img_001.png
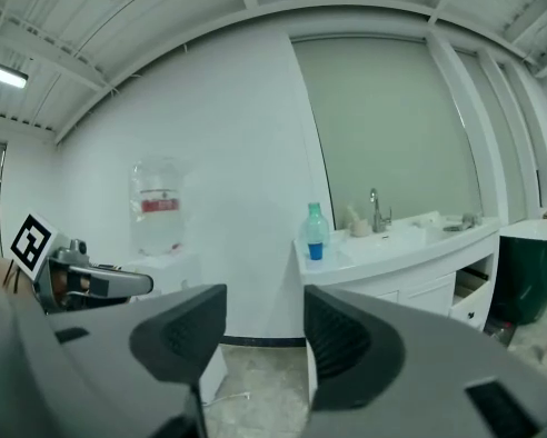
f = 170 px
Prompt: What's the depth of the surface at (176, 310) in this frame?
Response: 0.069 m

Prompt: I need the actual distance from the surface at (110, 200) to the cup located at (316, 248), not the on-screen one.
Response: 1.947 m

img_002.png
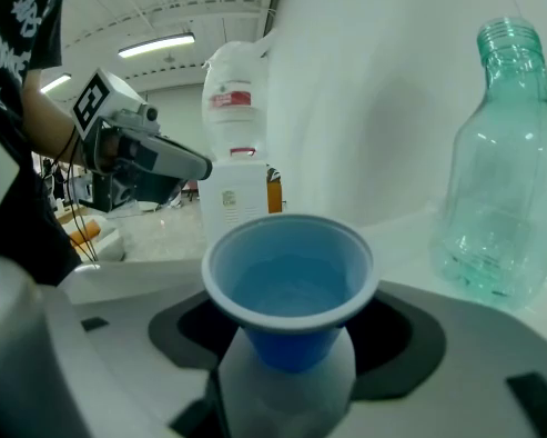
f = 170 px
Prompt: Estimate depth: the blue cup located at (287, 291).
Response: 0.113 m

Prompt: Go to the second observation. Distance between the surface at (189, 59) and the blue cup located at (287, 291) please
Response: 4.544 m

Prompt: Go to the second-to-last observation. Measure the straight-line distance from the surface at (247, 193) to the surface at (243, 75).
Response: 0.940 m

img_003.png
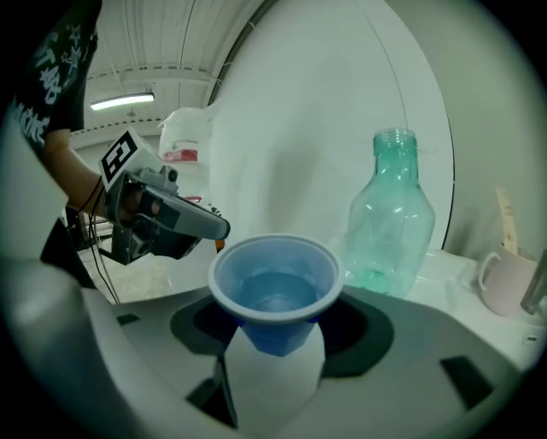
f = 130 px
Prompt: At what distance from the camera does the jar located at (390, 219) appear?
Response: 0.133 m

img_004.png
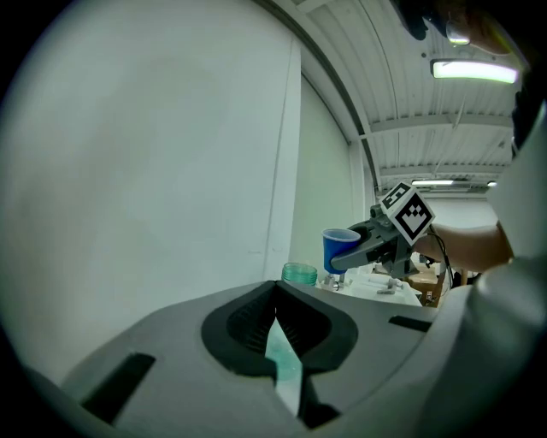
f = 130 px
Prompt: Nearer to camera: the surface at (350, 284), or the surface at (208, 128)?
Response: the surface at (208, 128)

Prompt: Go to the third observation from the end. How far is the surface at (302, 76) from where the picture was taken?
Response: 0.748 m

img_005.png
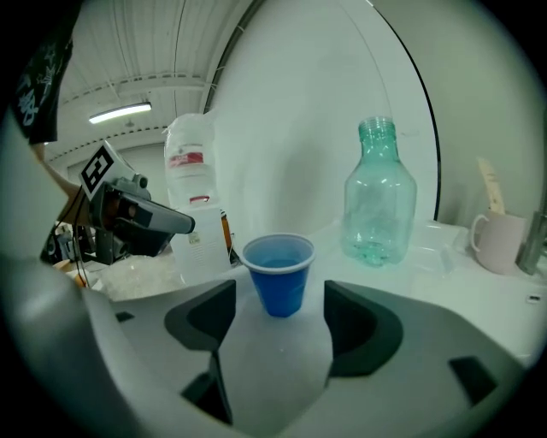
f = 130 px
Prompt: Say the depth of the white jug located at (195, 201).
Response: 0.607 m

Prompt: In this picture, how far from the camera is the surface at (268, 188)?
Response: 0.696 m

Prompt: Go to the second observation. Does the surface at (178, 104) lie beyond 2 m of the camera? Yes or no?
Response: yes

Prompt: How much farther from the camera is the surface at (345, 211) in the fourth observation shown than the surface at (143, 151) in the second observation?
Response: 1.217 m

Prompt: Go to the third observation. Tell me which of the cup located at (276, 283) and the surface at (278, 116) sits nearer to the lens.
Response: the cup located at (276, 283)

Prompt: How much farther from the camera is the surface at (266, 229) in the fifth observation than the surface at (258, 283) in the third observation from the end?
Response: 0.695 m

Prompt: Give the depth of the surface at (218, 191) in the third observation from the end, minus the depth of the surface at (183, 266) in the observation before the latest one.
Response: 1.412 m

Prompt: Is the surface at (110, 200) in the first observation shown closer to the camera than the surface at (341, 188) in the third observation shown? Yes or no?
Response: no

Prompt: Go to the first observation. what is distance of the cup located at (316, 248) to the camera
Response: 0.691 m

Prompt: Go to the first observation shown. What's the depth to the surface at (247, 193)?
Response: 1.061 m

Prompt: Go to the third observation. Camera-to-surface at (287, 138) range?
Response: 0.465 m

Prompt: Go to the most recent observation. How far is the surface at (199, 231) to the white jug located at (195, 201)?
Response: 0.158 m

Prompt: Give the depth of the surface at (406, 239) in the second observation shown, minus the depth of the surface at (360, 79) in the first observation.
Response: -0.850 m

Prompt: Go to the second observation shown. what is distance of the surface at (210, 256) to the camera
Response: 0.075 m

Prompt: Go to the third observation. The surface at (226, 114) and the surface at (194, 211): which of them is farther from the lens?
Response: the surface at (226, 114)

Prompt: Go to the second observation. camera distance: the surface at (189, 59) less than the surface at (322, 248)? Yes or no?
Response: no

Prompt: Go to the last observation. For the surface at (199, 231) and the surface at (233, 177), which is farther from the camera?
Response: the surface at (233, 177)

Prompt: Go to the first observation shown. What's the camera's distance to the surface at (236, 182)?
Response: 1.067 m

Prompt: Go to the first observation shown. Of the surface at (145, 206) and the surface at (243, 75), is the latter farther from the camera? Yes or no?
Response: yes

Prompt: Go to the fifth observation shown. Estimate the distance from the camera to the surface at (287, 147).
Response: 0.514 m

